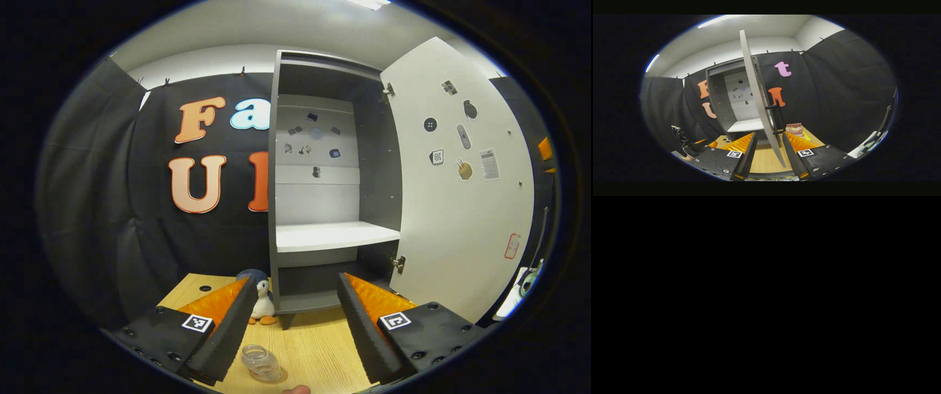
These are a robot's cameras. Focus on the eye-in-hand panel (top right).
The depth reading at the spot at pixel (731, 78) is 0.26 metres.
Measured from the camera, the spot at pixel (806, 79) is 0.31 metres away.
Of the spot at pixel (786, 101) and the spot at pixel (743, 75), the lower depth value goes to the spot at pixel (743, 75).
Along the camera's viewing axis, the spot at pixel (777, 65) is 0.30 metres out.
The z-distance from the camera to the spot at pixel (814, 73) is 0.29 metres.
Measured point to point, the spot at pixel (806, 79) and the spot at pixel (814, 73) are 0.05 metres apart.
